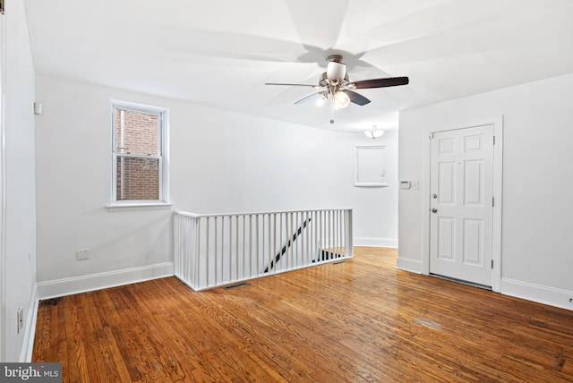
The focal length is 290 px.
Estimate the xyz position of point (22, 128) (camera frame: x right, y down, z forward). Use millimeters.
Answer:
(-1846, -442, 2012)

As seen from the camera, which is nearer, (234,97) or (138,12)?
(138,12)

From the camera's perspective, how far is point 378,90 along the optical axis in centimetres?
354

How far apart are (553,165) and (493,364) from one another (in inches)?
91.5

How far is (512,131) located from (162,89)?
4265 millimetres

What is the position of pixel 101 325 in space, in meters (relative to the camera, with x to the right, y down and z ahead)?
(-1.65, 1.19, 2.56)

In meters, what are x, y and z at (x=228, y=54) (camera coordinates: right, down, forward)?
(-0.53, -1.25, 2.62)

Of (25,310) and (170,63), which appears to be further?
(170,63)

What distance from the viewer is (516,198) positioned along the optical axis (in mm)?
3359

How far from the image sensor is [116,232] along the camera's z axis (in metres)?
3.59

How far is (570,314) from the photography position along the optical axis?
9.34ft

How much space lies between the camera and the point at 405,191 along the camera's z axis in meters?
4.42

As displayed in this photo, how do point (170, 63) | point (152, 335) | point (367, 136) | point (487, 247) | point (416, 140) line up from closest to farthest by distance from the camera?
point (152, 335) → point (170, 63) → point (487, 247) → point (416, 140) → point (367, 136)

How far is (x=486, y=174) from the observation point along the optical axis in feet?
11.9

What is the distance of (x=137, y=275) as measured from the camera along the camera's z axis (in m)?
3.72

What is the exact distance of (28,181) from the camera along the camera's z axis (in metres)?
2.36

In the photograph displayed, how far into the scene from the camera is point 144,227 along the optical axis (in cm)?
379

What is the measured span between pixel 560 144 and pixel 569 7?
1719 millimetres

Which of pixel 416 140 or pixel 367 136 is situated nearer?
pixel 416 140

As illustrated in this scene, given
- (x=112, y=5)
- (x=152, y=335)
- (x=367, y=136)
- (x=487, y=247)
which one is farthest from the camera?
(x=367, y=136)

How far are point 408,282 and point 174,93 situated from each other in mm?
3962

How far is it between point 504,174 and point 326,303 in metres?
2.64

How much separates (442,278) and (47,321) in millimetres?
4548
